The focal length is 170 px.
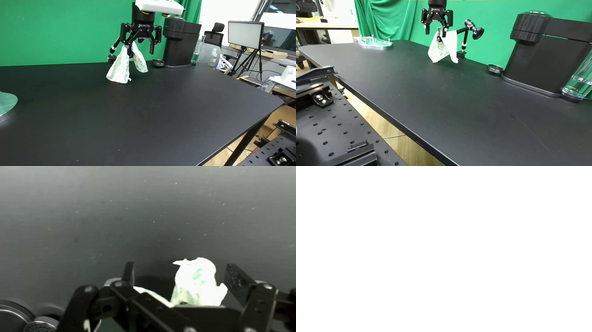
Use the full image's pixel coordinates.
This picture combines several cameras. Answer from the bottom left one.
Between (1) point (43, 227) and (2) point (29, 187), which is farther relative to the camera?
(1) point (43, 227)

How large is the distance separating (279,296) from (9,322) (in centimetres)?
47.7

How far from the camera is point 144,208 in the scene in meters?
0.291

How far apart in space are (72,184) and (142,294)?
0.261m

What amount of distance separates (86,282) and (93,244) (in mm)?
88

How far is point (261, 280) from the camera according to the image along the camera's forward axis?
32.8 cm

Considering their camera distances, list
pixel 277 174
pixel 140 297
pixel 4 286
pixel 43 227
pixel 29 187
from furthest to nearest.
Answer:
pixel 4 286, pixel 43 227, pixel 29 187, pixel 277 174, pixel 140 297

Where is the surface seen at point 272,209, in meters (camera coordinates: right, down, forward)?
(0.204, -0.067, 0.280)

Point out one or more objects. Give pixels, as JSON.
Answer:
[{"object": "cloth", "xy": [195, 276]}]

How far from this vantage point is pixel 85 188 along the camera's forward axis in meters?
0.284

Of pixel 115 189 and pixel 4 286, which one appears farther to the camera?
pixel 4 286

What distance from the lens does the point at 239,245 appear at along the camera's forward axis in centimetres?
30.5

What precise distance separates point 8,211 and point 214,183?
0.361m

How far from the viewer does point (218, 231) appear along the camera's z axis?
0.979 ft

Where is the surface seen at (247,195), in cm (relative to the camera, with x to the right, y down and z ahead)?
(16.0, -8.8, 27.4)

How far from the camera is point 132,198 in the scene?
11.25 inches

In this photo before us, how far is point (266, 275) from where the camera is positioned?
324mm

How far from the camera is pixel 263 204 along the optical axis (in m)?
0.278
